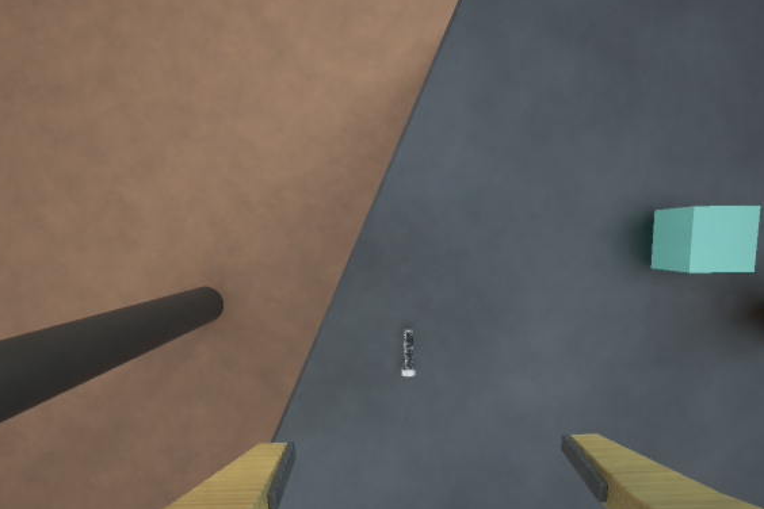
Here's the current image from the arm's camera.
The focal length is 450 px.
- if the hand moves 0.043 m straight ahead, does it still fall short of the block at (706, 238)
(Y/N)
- Y
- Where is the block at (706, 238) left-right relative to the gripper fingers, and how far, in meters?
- 0.126 m to the right.
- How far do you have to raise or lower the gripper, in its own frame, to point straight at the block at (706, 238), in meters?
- Shift 0.048 m up to line up.
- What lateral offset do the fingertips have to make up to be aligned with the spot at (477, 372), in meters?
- Just about 0.036 m to the right.
